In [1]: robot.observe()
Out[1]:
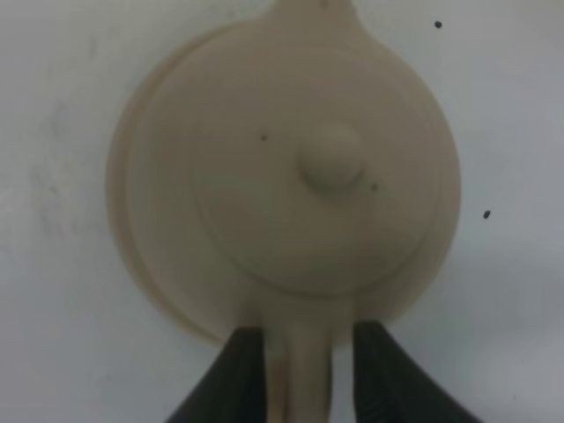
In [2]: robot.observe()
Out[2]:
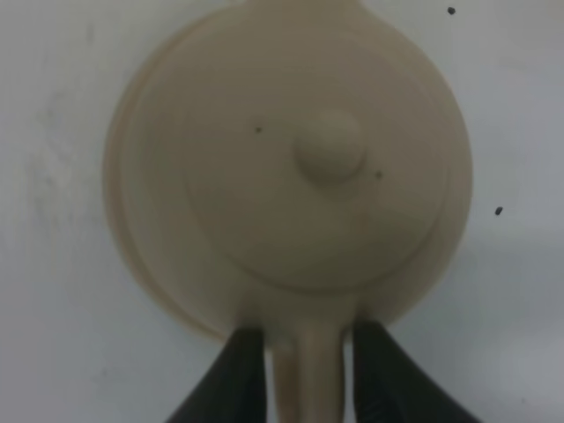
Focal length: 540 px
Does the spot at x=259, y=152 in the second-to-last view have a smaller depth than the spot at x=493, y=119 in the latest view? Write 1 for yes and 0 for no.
1
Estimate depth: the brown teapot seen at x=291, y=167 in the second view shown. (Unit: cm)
16.3
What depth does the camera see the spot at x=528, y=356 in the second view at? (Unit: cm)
19.6
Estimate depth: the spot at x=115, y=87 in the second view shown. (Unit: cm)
17.3
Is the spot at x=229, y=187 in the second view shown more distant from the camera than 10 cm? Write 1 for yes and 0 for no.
1
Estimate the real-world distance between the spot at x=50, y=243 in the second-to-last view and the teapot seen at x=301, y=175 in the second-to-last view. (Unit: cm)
8.5
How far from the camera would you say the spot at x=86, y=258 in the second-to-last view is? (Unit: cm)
17.4
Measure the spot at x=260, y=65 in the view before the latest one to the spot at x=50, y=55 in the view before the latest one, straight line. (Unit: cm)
7.4
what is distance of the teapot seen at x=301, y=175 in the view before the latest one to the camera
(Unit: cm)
15.2
